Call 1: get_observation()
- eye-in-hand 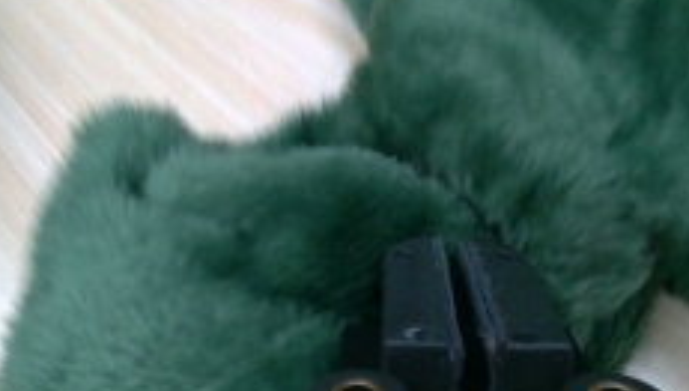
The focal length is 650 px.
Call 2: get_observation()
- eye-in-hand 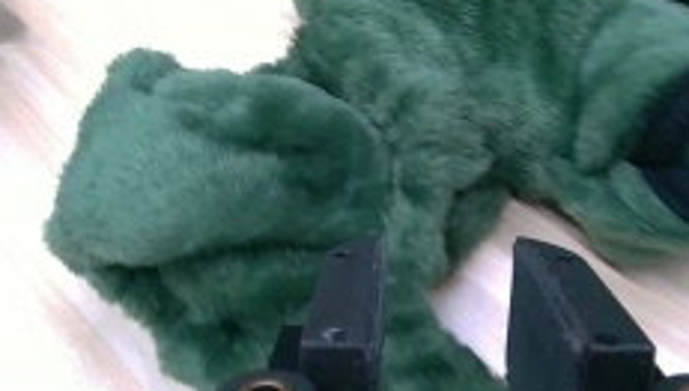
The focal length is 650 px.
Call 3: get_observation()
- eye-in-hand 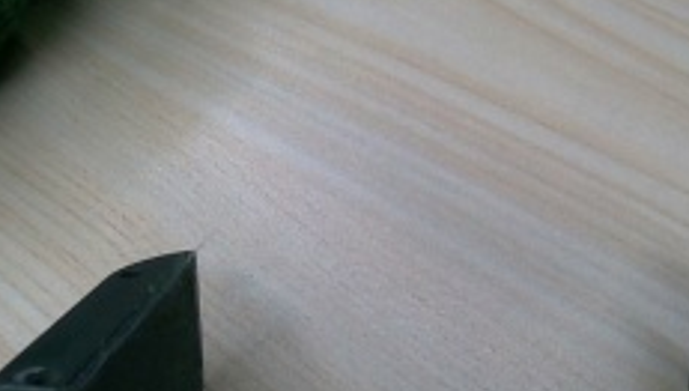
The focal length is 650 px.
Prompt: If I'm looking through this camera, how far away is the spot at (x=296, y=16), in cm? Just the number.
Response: 14.7

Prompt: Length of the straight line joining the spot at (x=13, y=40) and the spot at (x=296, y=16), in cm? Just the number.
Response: 6.2

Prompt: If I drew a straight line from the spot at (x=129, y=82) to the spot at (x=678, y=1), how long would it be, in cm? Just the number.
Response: 12.1

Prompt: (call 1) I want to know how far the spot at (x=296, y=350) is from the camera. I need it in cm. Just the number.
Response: 8.1

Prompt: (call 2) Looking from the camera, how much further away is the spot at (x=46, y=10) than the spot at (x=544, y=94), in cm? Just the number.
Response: 11.6

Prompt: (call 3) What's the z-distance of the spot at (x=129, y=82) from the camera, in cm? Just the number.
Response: 13.9

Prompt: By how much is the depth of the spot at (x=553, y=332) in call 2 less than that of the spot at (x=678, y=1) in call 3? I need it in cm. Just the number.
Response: 6.7

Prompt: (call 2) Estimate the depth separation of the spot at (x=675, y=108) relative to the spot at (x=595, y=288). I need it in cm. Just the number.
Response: 5.9

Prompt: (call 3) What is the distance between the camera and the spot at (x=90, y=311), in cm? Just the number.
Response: 7.3

